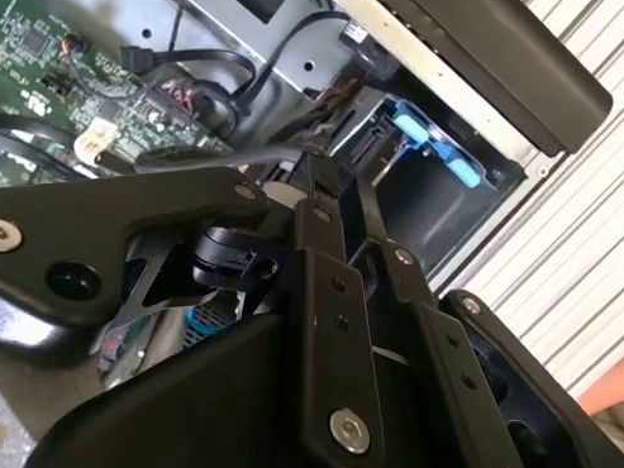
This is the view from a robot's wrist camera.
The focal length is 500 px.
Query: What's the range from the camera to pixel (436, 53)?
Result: 187 mm.
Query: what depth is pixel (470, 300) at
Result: 120 mm.
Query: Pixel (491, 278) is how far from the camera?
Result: 413 mm.
